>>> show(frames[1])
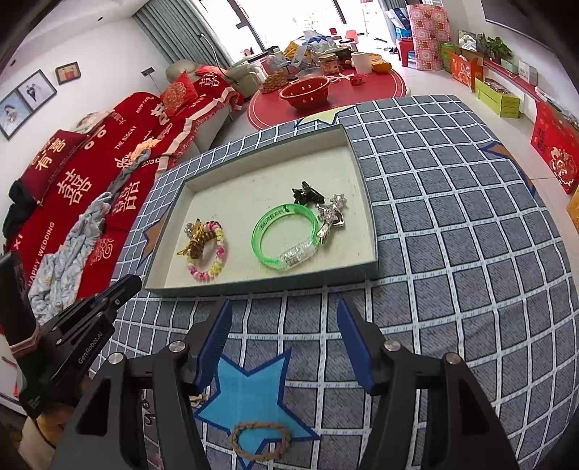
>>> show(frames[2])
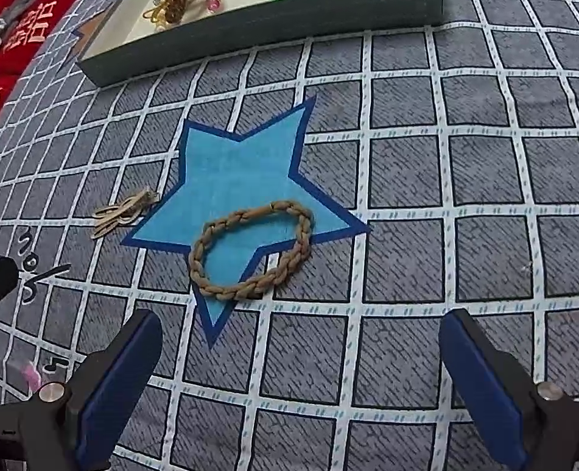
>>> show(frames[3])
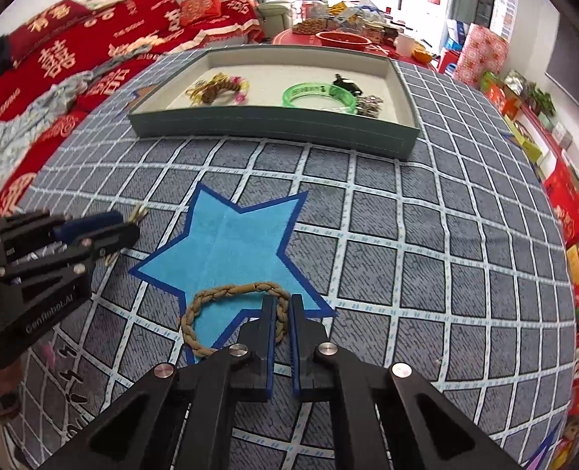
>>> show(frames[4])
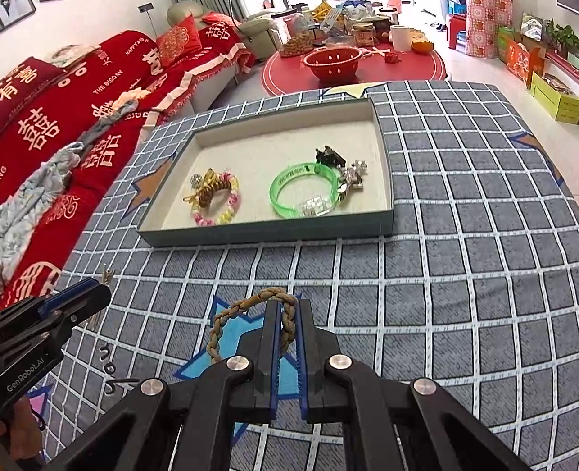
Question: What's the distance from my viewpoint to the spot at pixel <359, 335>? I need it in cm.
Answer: Approx. 19.8 cm

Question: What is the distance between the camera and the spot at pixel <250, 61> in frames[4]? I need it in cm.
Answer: Approx. 206.9 cm

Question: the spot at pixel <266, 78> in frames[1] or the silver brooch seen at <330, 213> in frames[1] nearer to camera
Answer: The silver brooch seen at <330, 213> in frames[1]

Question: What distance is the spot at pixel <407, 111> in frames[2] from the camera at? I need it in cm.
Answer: Approx. 17.6 cm

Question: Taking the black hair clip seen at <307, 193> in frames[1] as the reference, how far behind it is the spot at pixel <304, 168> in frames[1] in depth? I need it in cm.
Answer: Approx. 5.3 cm

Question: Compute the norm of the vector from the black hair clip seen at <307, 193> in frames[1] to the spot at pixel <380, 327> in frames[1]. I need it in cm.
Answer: Approx. 15.5 cm

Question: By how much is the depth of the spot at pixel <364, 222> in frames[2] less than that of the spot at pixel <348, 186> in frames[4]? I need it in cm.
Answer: 11.4 cm

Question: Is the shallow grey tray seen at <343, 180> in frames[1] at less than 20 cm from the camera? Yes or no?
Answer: No

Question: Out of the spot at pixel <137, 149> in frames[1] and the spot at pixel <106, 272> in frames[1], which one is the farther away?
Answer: The spot at pixel <137, 149> in frames[1]

